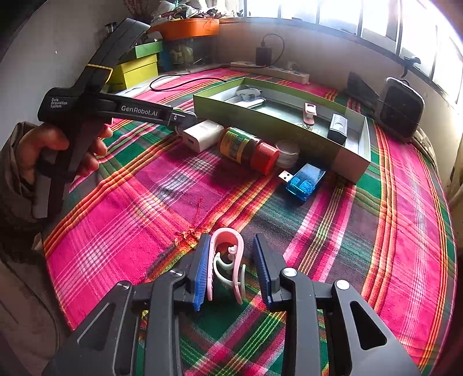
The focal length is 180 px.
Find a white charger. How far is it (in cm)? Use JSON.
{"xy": [203, 135], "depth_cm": 18.6}
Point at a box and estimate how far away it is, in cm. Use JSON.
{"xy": [277, 120], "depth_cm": 17.8}
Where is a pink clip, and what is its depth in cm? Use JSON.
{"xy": [224, 235], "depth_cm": 11.8}
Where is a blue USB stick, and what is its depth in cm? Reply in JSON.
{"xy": [301, 184], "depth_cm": 14.8}
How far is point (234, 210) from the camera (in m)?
0.147
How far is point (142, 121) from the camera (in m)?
0.129
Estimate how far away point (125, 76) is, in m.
0.396
